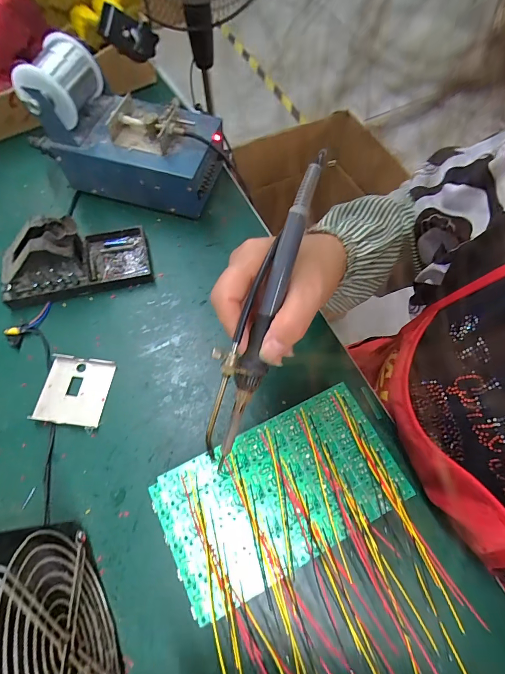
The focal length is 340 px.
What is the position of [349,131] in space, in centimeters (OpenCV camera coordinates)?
(26.3, -55.7, 93.1)

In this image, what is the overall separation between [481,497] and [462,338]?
0.11 m

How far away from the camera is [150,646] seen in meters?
0.27

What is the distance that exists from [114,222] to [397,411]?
0.42 metres

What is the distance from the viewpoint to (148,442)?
33.7cm

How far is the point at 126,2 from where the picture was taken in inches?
23.75

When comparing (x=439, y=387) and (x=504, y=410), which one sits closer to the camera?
(x=504, y=410)

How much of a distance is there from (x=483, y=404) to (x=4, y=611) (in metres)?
0.32

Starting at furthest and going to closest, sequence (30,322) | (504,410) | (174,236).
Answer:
(174,236) → (30,322) → (504,410)

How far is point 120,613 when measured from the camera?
0.923 ft

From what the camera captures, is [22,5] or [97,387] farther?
[22,5]

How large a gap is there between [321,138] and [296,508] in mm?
915

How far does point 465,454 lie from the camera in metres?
0.26

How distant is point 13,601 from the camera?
0.19 meters

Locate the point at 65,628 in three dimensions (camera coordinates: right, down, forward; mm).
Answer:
(-119, 185, 218)

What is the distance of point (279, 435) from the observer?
28.9cm

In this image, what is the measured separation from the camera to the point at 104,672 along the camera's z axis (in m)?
0.23

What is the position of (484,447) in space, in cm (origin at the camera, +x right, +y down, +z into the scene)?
(16.7, 8.0, 24.7)

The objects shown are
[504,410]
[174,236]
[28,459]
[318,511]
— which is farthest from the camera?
[174,236]

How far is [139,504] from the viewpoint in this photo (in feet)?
1.03

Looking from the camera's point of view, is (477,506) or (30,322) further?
(30,322)

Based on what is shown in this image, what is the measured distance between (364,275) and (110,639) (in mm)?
342

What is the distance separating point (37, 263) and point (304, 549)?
0.37 metres
